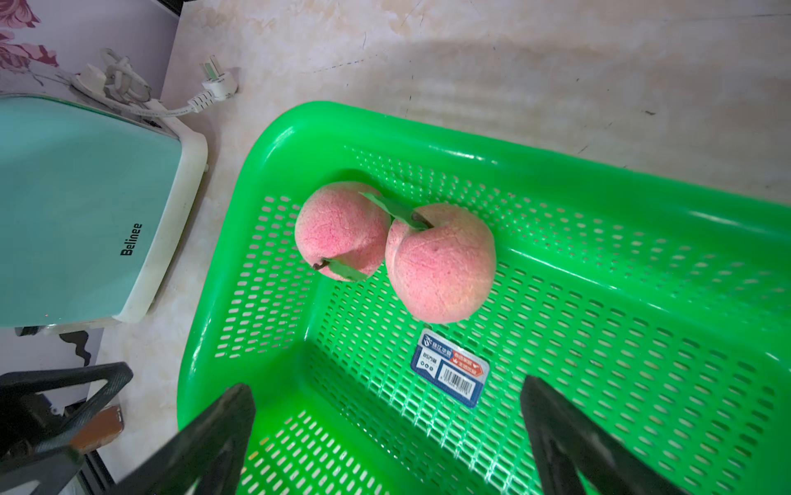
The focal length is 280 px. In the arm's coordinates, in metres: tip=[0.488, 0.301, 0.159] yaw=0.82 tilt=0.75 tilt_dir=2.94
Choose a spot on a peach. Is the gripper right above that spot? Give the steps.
Peach: pixel (441, 262)
Where the gripper would land: (463, 336)
Offset right in the picture: about 0.002 m
Offset up in the picture: about 0.047 m
Picture right, in the arm's axes = (cos(yaw), sin(yaw)) = (cos(0.82), sin(0.82)) = (0.682, 0.731)
Picture up, in the arm's axes = (-sin(yaw), cos(yaw)) = (-0.731, 0.682)
Move = offset right * picture right + offset up * picture up = 0.002 * (0.682, 0.731) + 0.047 * (-0.731, 0.682) = (-0.033, 0.034) m
New position = tip + move = (0.488, 0.301) + (-0.033, 0.034) = (0.455, 0.335) m
Length of the move = sqrt((-0.033)^2 + 0.034^2) = 0.047 m
Lined up (within 0.02 m)? 0.047 >= 0.02, so no
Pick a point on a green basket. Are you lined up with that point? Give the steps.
Green basket: pixel (635, 306)
Where the gripper would land: (463, 336)
Offset right in the picture: about 0.107 m
Offset up in the picture: about 0.025 m
Picture right, in the arm's axes = (cos(yaw), sin(yaw)) = (cos(0.82), sin(0.82)) = (0.682, 0.731)
Picture up, in the arm's axes = (-sin(yaw), cos(yaw)) = (-0.731, 0.682)
Move = offset right * picture right + offset up * picture up = 0.107 * (0.682, 0.731) + 0.025 * (-0.731, 0.682) = (0.055, 0.095) m
New position = tip + move = (0.488, 0.301) + (0.055, 0.095) = (0.543, 0.396) m
Length of the move = sqrt(0.055^2 + 0.095^2) = 0.110 m
Lined up (within 0.02 m)? 0.110 >= 0.02, so no
